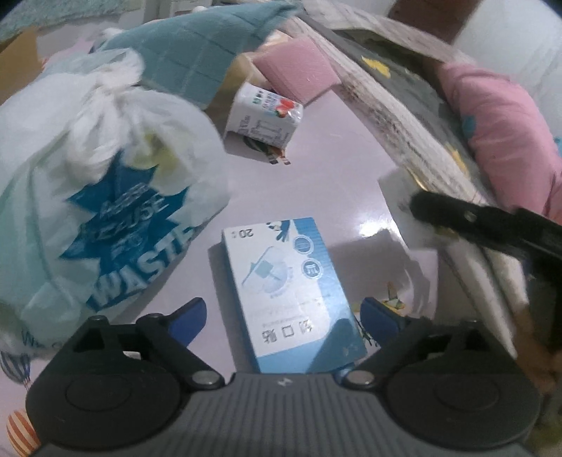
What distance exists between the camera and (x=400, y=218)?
17.4cm

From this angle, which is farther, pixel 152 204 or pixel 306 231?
pixel 306 231

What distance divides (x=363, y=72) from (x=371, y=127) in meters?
0.108

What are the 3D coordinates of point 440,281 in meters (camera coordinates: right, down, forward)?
(0.182, 0.052, 0.264)

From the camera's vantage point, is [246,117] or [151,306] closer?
[151,306]

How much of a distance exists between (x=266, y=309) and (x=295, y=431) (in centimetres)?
11.7

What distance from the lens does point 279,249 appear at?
7.06 inches

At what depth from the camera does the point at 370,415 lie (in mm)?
45

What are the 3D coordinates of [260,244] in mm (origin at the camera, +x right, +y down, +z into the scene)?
(-17, 5, 177)

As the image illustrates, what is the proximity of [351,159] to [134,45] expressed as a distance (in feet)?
0.835

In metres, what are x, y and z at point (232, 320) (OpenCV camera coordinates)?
(-0.036, 0.057, 0.171)

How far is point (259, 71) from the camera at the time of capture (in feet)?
0.797

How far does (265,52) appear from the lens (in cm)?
25.4

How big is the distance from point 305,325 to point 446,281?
8.25 inches

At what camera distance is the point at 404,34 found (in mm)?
552

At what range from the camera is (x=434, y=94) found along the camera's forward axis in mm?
499

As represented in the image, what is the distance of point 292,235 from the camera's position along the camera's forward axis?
187mm

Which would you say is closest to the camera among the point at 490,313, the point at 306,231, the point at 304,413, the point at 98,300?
the point at 304,413

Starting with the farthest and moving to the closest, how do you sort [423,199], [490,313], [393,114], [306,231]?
[393,114], [490,313], [306,231], [423,199]

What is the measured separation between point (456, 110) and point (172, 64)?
627 mm

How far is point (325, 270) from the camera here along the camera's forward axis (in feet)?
0.598

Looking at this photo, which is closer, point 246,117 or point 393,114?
point 246,117

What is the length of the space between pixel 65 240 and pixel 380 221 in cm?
25.7
